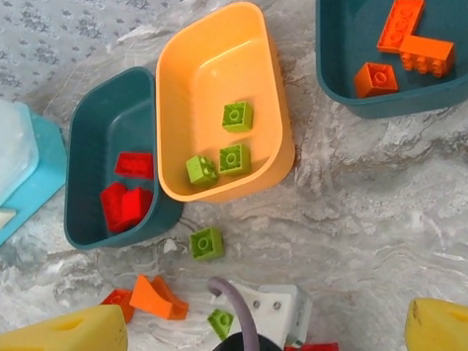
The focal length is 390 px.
The remaining forward travel before the fingers are even with the green brick seen at x=238, y=114 is 39.3 centimetres.
Relative to the gripper, the green brick seen at x=238, y=114 is on the left.
Relative to my fingers, the orange oblong brick seen at x=403, y=19 is on my right.
Moving straight along its axis, the tool tip reaches the level of the orange oblong brick seen at x=403, y=19 after 38.4 centimetres.
